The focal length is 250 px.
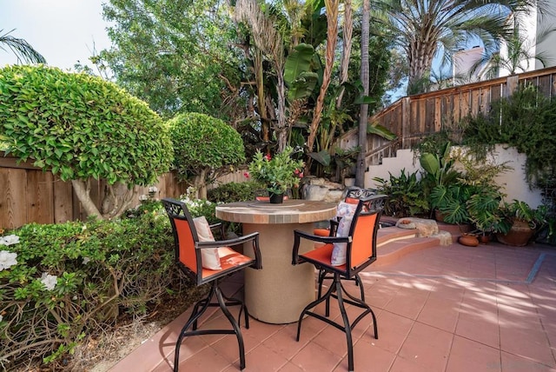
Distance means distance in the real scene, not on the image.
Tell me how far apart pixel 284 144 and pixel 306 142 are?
78 cm

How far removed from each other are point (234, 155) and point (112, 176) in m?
2.09

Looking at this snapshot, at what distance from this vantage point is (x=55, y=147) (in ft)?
6.01

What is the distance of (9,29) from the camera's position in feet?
14.1

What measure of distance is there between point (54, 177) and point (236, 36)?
535cm

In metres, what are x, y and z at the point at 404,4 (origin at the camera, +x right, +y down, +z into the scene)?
(4.00, -5.74, 8.02)

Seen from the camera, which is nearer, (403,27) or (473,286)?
(473,286)

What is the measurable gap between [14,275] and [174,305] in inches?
50.5

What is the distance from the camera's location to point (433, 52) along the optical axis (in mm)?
8633

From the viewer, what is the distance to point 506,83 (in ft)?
17.0

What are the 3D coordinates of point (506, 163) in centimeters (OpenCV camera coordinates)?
(450, -44, 498)

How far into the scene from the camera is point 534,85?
191 inches

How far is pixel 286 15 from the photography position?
638 centimetres

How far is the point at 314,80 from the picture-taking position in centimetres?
584

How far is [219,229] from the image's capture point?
2955 mm

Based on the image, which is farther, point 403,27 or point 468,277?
point 403,27

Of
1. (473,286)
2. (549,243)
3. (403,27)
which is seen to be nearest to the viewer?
(473,286)

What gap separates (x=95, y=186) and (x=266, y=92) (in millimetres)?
5218

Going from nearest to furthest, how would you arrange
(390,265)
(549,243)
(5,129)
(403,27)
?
1. (5,129)
2. (390,265)
3. (549,243)
4. (403,27)

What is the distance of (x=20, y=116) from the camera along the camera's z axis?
1720 millimetres

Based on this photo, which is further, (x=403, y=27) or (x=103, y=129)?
(x=403, y=27)

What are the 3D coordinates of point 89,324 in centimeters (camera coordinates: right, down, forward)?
(-135, 100, 182)

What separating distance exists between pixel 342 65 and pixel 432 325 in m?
5.68
